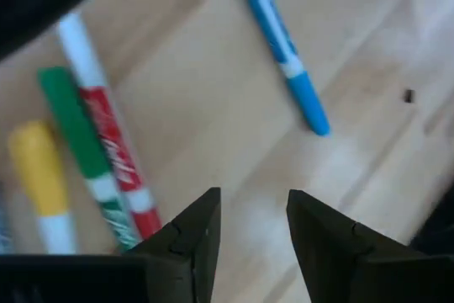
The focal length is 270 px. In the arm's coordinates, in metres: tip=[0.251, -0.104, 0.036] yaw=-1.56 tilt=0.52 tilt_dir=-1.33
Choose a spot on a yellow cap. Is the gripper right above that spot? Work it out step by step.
Yellow cap: pixel (32, 146)
Where the gripper would land: (205, 169)
Gap right in the picture ≈ -0.076 m
Gap up in the picture ≈ 0.023 m
Picture right, in the arm's axes = (cos(yaw), sin(yaw)) = (cos(-1.56), sin(-1.56)) = (0.011, -1.000)
Picture up, in the arm's axes = (-sin(yaw), cos(yaw)) = (1.000, 0.011)
Move = gap right × picture right + gap up × picture up = -0.076 × (0.011, -1.000) + 0.023 × (1.000, 0.011) = (0.022, 0.076) m
Goal = tip + move = (0.251, -0.104) + (0.022, 0.076) = (0.273, -0.028) m
Length of the move = √(0.022² + 0.076²) = 0.079 m
Lined up (within 0.02 m)? 0.079 ≥ 0.02, so no
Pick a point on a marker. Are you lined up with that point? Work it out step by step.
Marker: pixel (284, 53)
Where the gripper would land: (205, 169)
Gap right in the picture ≈ 0.042 m
Gap up in the picture ≈ 0.062 m
Picture right, in the arm's axes = (cos(yaw), sin(yaw)) = (cos(-1.56), sin(-1.56)) = (0.011, -1.000)
Picture up, in the arm's axes = (-sin(yaw), cos(yaw)) = (1.000, 0.011)
Move = gap right × picture right + gap up × picture up = 0.042 × (0.011, -1.000) + 0.062 × (1.000, 0.011) = (0.062, -0.041) m
Goal = tip + move = (0.251, -0.104) + (0.062, -0.041) = (0.313, -0.145) m
Length of the move = √(0.062² + (-0.041)²) = 0.074 m
Lined up (within 0.02 m)? 0.074 ≥ 0.02, so no
